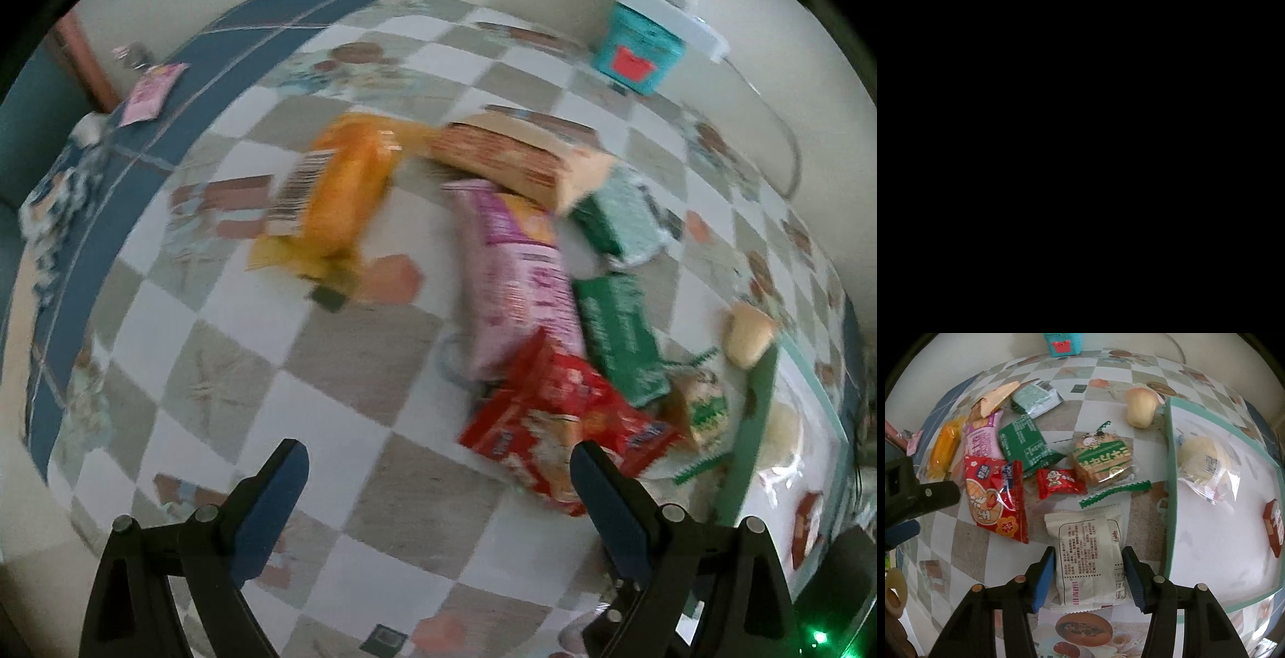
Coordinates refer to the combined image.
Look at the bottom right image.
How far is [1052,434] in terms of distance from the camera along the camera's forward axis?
157mm

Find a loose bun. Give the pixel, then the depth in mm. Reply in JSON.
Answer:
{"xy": [1139, 407], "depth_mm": 128}

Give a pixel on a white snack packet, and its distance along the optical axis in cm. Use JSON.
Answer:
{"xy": [1085, 533], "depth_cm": 11.3}

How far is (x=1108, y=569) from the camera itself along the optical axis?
102 mm

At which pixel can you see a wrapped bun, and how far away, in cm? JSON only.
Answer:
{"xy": [1203, 456], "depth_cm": 9.1}

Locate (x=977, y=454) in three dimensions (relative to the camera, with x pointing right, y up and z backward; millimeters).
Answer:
(-115, 57, -123)

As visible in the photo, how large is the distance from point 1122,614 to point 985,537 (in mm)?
155

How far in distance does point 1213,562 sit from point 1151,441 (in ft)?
0.486

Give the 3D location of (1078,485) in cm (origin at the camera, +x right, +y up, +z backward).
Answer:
(-0.8, 2.0, -13.2)

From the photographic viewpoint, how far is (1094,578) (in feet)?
0.330

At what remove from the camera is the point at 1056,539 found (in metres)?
0.114

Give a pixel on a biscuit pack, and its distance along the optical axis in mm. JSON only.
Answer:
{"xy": [1102, 460], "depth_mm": 121}

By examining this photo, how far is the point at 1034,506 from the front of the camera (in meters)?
0.139

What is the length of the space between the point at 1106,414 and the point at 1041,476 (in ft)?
0.369

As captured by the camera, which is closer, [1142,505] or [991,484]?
[991,484]

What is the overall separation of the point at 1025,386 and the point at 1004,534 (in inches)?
7.68

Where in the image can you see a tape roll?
[894,593]

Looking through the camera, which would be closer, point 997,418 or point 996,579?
point 996,579

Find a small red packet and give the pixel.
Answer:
(1275, 525)

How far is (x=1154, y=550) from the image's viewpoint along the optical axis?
0.124 metres

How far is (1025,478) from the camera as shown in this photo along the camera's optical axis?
14.5 centimetres

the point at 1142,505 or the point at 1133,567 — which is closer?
the point at 1133,567

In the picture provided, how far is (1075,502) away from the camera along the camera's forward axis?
13.7 cm
